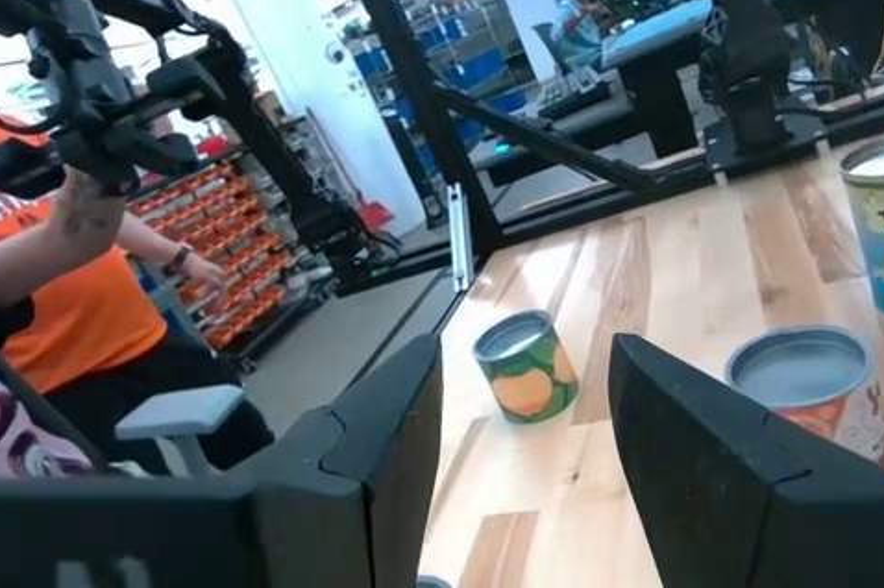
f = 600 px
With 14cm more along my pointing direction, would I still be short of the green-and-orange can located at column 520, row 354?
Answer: yes
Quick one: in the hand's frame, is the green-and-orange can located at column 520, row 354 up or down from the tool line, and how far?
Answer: down 15.4cm
